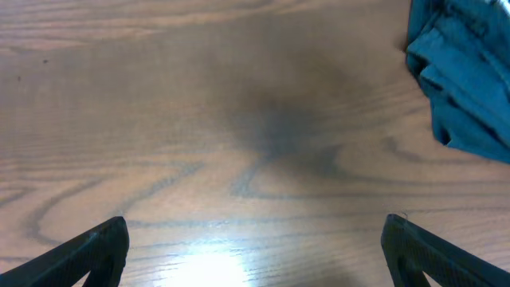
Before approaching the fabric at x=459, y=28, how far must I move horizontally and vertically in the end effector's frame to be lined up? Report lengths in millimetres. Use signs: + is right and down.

(215, -68)

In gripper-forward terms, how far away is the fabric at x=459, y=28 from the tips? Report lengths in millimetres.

224

